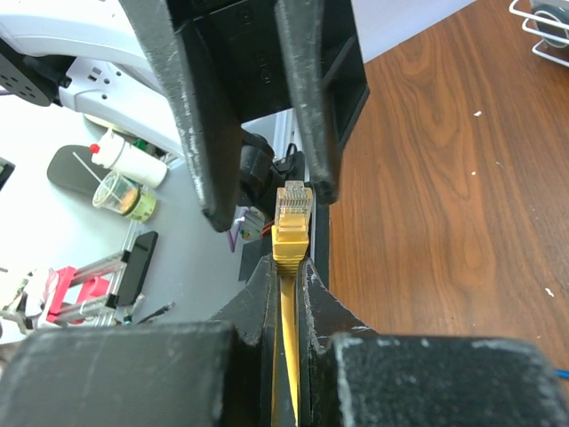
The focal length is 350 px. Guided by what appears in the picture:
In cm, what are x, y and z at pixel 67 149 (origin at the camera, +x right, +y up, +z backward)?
(-153.5, 47.8, -236.6)

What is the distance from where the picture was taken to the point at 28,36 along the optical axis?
30.9 centimetres

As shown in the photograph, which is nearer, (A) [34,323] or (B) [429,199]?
(B) [429,199]

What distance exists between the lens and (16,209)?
2056 mm

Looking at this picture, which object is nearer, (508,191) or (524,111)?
(508,191)

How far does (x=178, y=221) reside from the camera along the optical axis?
0.777m

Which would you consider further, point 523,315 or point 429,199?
point 429,199

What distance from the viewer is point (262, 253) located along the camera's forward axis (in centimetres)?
54.9

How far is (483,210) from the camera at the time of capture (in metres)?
0.371

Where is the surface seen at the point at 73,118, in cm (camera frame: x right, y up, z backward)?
(-156.9, 72.1, -248.7)

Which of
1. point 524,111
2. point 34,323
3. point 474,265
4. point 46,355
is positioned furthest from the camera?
point 34,323

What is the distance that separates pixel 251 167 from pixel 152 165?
55.0cm

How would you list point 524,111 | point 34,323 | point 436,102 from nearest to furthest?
point 524,111 < point 436,102 < point 34,323

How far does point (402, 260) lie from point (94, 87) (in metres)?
0.396

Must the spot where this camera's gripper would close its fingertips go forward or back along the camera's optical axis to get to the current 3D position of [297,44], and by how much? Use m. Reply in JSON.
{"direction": "back", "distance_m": 0.047}

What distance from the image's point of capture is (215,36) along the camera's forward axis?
14.3 cm

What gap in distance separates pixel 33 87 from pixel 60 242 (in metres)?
2.197

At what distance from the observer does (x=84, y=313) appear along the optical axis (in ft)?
2.670

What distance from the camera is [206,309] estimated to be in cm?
57.3

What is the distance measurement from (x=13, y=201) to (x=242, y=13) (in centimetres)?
251.6

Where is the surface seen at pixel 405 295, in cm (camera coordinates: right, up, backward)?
(12.5, -8.4, -38.1)

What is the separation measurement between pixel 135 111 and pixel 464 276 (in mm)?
401

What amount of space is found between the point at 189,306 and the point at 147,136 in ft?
1.020

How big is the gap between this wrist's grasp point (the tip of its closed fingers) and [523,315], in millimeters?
267

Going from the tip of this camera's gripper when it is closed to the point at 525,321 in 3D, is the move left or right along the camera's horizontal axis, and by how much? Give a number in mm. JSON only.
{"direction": "right", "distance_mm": 206}

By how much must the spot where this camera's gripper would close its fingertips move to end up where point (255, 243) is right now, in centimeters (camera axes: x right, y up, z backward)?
(-5.7, -2.2, -42.3)

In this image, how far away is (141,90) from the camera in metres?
0.405
